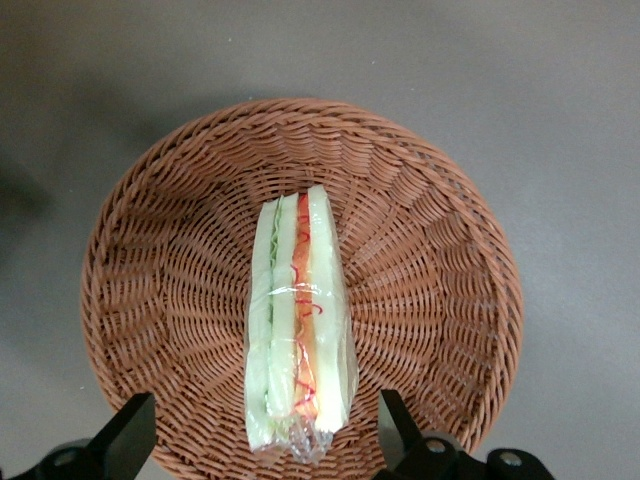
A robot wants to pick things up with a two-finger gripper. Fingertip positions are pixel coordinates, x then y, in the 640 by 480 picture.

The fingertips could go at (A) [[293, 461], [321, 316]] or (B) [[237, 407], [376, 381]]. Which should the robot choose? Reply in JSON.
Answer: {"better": "B", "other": "slips"}

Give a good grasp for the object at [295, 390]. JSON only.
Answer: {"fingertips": [[232, 349], [360, 411]]}

